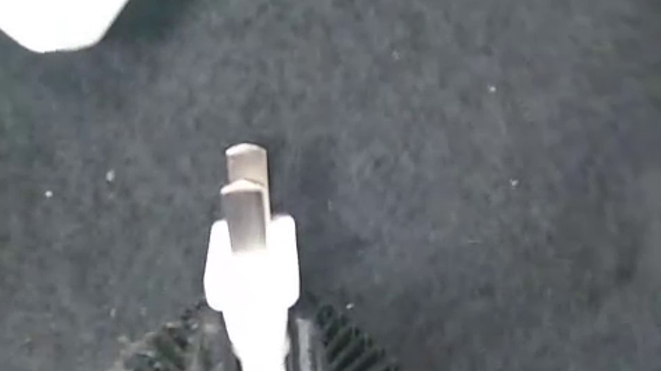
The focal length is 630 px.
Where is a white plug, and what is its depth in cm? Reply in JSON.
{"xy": [251, 277], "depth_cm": 10.5}
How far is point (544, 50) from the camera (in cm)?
10.3
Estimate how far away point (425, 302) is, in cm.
11.8
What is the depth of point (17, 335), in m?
0.119
